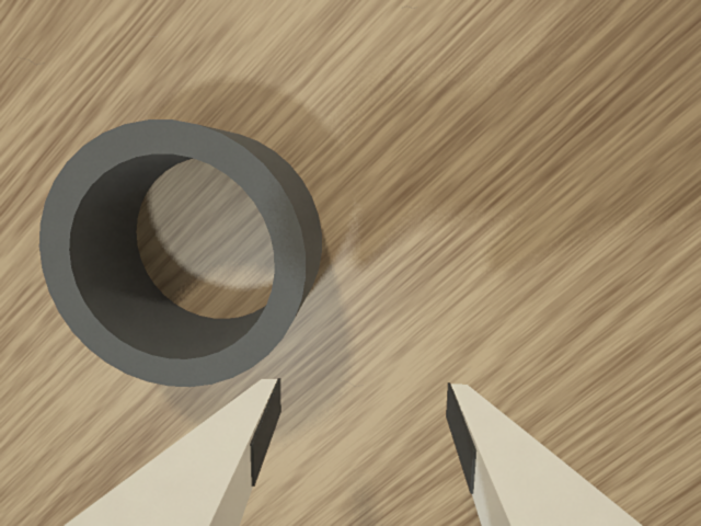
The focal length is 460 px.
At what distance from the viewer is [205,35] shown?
0.197 metres

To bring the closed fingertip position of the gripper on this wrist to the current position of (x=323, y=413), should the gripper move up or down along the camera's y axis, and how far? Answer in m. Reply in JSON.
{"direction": "down", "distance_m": 0.034}

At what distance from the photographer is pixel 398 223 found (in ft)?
0.682

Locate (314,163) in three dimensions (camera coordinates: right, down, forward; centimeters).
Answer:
(-1.6, -4.4, 20.5)

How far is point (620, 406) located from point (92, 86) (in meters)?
0.282

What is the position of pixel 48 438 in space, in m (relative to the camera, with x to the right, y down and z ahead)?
(-0.158, 0.092, 0.242)

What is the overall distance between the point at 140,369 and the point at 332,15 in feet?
0.530

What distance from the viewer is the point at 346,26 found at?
193mm

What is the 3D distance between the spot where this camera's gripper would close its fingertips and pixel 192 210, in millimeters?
124

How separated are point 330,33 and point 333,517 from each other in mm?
234

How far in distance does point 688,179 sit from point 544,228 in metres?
0.062

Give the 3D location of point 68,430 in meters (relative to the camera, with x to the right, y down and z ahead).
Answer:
(-0.146, 0.087, 0.240)

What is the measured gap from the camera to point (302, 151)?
0.669 feet

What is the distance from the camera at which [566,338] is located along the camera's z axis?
214 millimetres

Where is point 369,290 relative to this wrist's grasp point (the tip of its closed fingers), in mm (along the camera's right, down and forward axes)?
(5, -27, 76)

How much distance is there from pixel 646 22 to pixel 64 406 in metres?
0.319

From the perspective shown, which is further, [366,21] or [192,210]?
[192,210]

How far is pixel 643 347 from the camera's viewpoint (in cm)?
21.3

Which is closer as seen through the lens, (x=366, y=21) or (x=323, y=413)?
(x=366, y=21)

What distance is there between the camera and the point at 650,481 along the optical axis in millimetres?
226

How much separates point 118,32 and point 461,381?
0.219 metres

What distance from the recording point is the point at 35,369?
0.234 m

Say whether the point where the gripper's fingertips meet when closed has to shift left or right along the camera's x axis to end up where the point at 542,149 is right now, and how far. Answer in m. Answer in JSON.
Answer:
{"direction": "right", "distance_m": 0.078}

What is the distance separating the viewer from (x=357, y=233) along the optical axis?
210 mm
